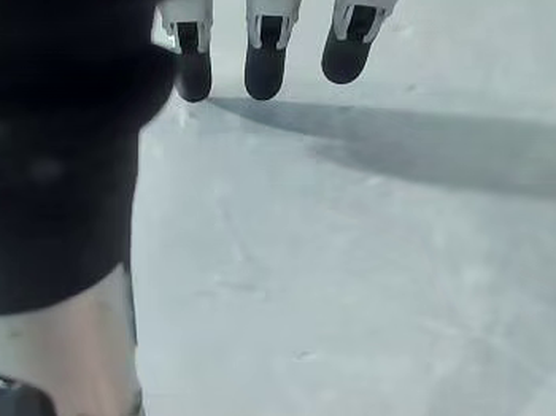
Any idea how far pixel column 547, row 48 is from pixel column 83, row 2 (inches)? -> 9 inches.
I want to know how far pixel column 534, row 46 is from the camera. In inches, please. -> 9 inches.
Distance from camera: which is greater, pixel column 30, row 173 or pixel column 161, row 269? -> Pixel column 161, row 269.
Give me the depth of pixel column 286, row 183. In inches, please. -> 8 inches.
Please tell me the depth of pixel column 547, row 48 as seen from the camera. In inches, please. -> 9 inches.
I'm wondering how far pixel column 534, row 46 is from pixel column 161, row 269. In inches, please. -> 7 inches.
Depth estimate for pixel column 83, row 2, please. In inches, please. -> 2 inches.
